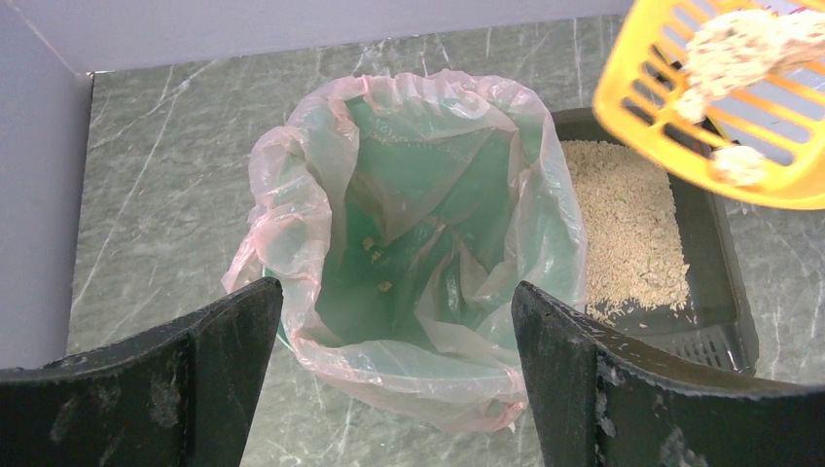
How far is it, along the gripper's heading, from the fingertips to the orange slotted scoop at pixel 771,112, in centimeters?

7.1

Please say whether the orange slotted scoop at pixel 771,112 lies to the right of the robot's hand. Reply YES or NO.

YES.

